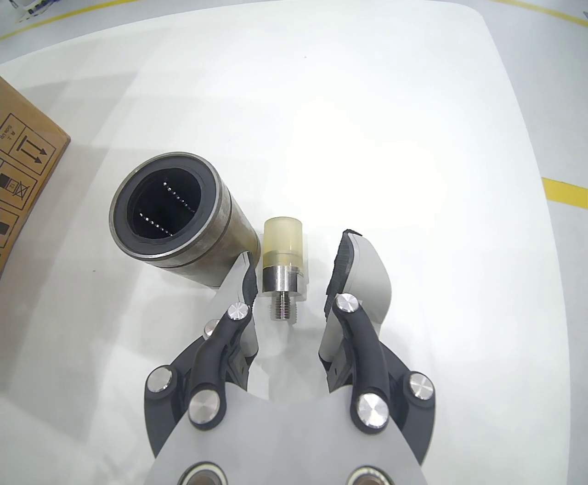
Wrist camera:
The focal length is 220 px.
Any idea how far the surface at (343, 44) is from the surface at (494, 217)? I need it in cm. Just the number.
19.7
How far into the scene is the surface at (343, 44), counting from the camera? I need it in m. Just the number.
0.197
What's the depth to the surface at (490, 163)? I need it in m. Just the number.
0.149
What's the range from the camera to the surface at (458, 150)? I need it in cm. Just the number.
15.4
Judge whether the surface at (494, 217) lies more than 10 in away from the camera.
No.
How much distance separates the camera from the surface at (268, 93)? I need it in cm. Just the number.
18.7
